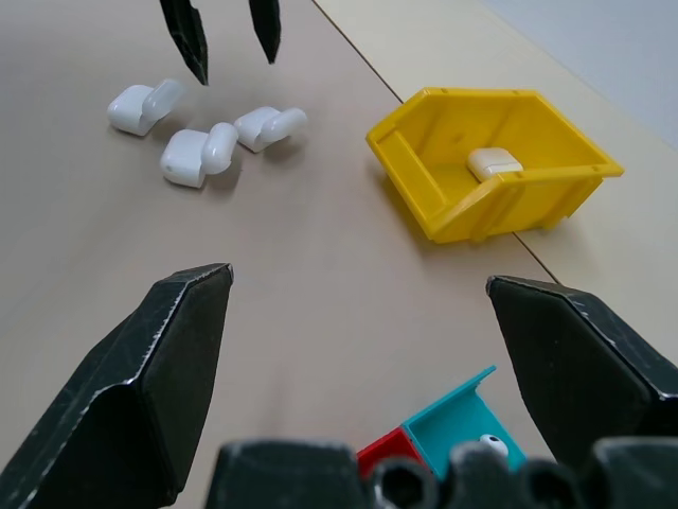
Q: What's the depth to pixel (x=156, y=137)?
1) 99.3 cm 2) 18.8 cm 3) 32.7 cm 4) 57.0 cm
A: 3)
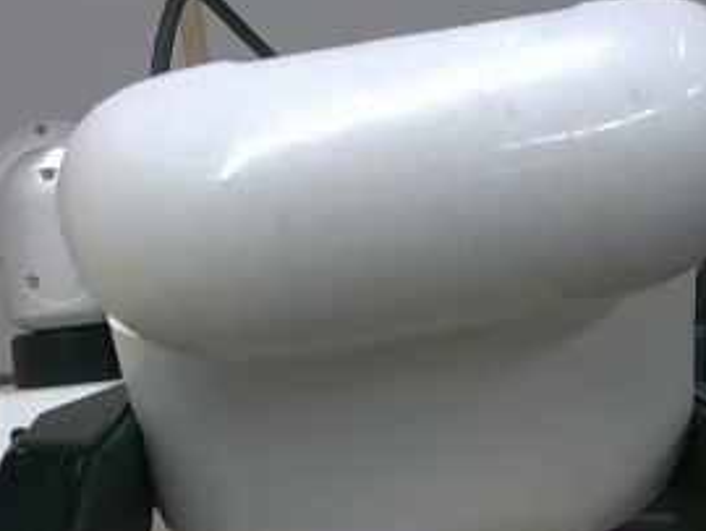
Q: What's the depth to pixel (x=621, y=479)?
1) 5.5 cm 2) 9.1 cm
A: 2)
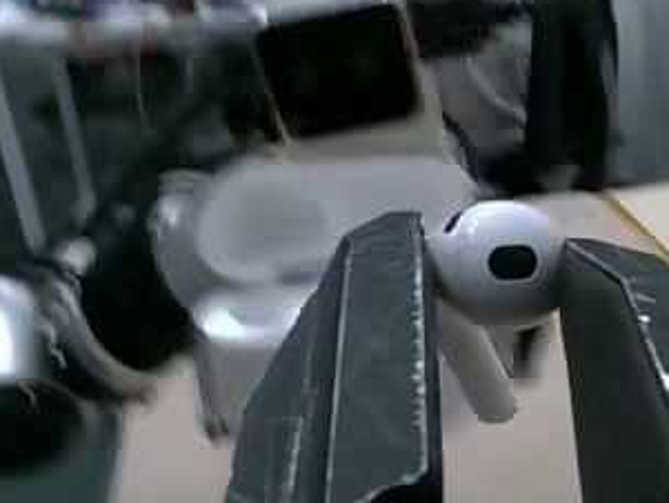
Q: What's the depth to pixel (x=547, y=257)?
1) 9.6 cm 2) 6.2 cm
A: 1)
